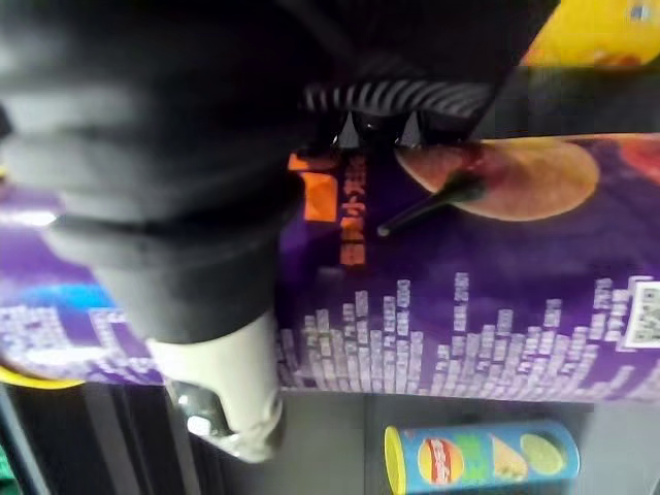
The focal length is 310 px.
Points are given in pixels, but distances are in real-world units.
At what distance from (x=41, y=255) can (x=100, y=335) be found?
0.084 ft

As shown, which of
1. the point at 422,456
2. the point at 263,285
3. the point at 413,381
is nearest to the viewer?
the point at 263,285

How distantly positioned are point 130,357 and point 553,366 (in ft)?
0.365

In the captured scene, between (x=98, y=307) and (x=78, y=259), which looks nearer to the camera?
(x=78, y=259)

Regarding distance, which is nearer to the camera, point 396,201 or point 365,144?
point 396,201

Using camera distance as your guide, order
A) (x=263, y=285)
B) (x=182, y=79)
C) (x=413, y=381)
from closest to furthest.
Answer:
(x=182, y=79), (x=263, y=285), (x=413, y=381)

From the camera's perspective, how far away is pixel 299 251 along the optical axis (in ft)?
0.249

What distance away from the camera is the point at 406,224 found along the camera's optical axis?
2.91 inches

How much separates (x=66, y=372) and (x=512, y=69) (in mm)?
139

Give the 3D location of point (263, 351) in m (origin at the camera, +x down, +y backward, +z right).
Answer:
(0.021, -0.070, -0.013)

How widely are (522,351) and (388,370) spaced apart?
32mm

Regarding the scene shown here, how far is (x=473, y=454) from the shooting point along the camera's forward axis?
0.236m

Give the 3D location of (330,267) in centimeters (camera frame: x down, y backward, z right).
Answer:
(0.2, -7.5, 0.2)

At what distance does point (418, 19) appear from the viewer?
4.6cm

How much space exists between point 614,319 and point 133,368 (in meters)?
0.124

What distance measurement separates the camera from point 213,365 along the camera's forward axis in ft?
0.215

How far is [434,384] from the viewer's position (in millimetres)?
84

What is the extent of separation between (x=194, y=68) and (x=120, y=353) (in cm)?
8.1

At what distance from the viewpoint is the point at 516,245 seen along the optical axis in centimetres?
7.1

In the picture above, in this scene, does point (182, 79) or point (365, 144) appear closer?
point (182, 79)

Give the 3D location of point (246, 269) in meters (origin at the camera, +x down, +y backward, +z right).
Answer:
(0.002, -0.057, -0.014)

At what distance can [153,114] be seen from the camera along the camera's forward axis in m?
0.038

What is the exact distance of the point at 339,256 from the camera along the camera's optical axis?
0.075m
